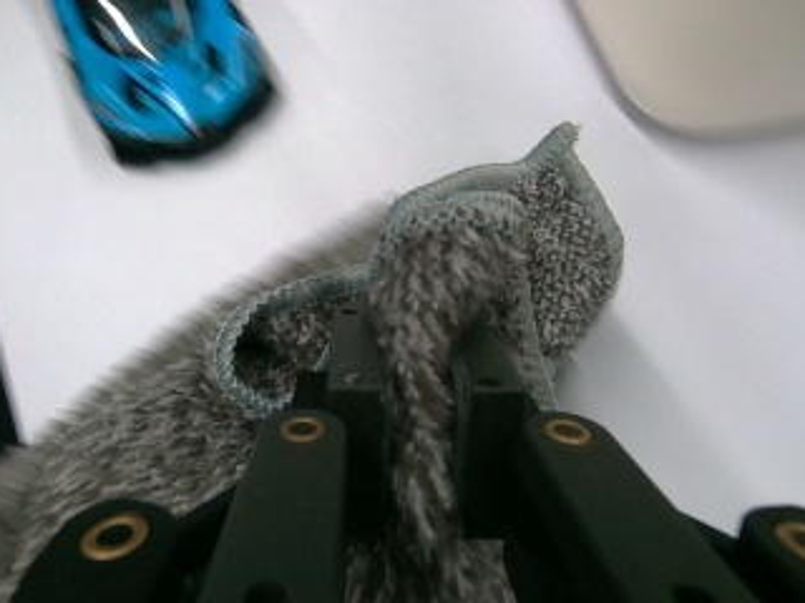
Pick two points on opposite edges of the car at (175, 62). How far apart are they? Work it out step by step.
Physical size ≈ 6.7 cm
Edges: (80, 86), (258, 42)
Size in pixels = sqrt((258 - 80)^2 + (86 - 42)^2) = 183 px
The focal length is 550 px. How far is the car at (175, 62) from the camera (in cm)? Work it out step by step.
Depth = focal length * physical size / size in pixels = 550 * 6.7 / 183 = 20.1 cm
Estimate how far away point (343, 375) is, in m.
0.08
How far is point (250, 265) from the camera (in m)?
0.19
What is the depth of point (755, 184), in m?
0.18
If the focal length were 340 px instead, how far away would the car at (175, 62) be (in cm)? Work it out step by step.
Depth = focal length * physical size / size in pixels = 340 * 6.7 / 183 = 12.4 cm
